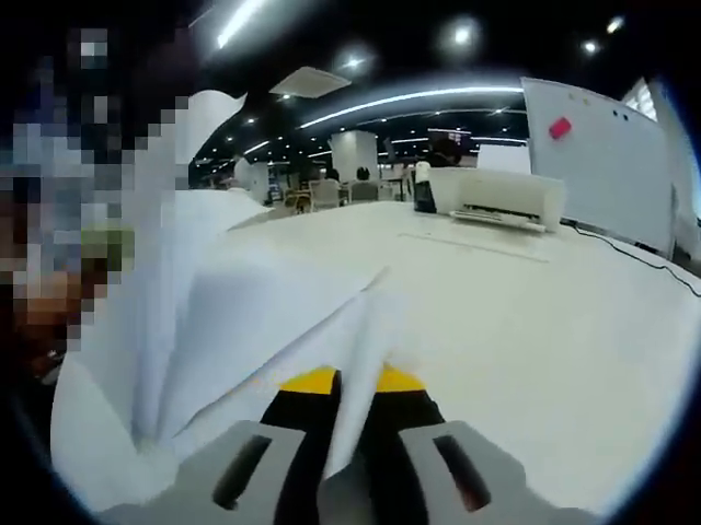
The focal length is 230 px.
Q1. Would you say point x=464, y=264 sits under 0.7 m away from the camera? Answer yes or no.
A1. Yes.

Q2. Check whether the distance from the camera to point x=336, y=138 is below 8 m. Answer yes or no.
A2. Yes.

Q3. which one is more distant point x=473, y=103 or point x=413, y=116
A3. Point x=413, y=116.

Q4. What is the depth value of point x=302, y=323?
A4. 0.18 m.

